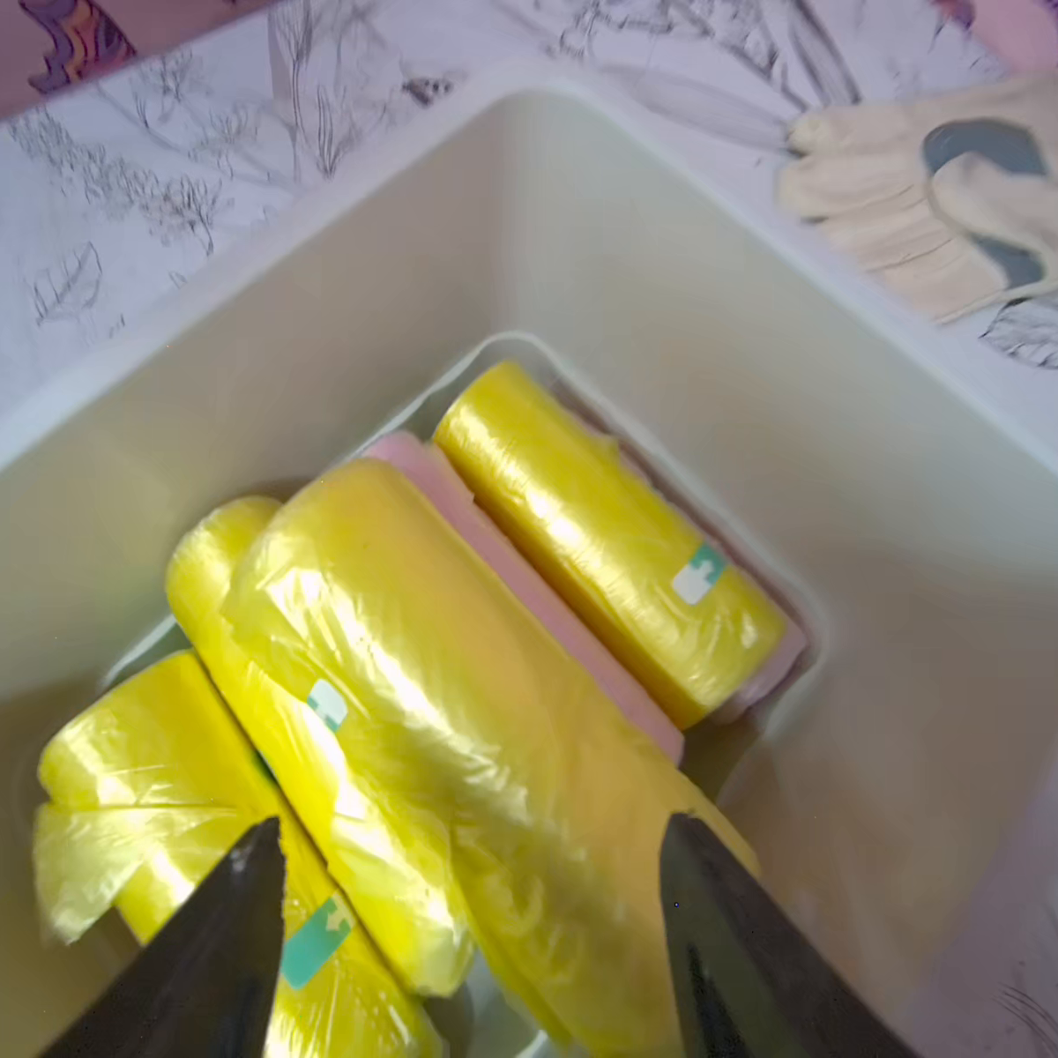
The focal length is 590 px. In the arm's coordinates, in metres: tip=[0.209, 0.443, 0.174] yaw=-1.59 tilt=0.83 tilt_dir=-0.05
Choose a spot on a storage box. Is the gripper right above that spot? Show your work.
Storage box: at (286, 301)
Spot straight below the gripper: (474, 836)
Error right in the picture ~ -0.050 m
Error up in the picture ~ 0.117 m
Picture right, in the arm's axes = (cos(yaw), sin(yaw)) = (cos(-1.59), sin(-1.59)) = (-0.019, -1.000)
Picture up, in the arm's axes = (-sin(yaw), cos(yaw)) = (1.000, -0.019)
Move = error right * picture right + error up * picture up = -0.050 * (-0.019, -1.000) + 0.117 * (1.000, -0.019) = (0.118, 0.048) m
New position = tip + move = (0.209, 0.443) + (0.118, 0.048) = (0.327, 0.491) m
Distance to move = sqrt(0.118**2 + 0.048**2) = 0.127 m
Lined up (within 0.02 m)? 0.127 >= 0.02, so no
